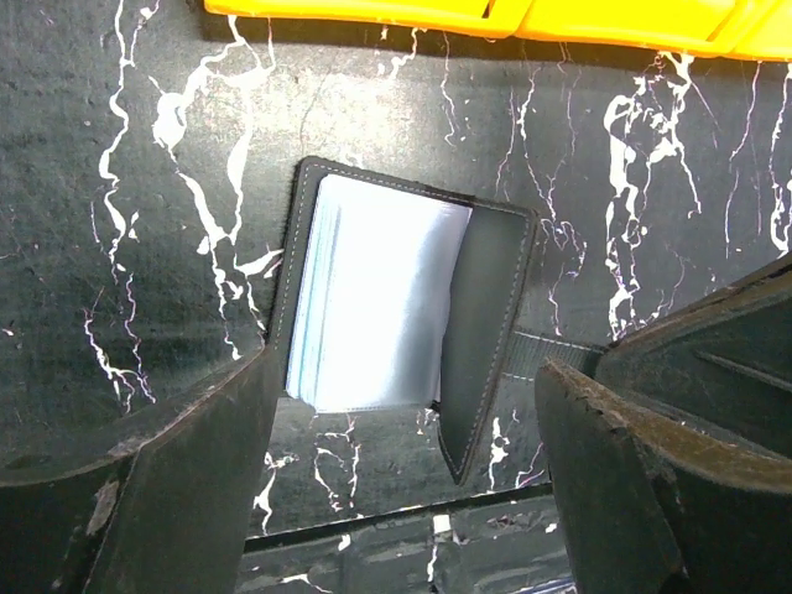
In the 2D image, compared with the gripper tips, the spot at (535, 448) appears lower.
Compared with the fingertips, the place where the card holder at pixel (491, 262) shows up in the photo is higher.
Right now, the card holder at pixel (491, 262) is 96 millimetres from the gripper tips.
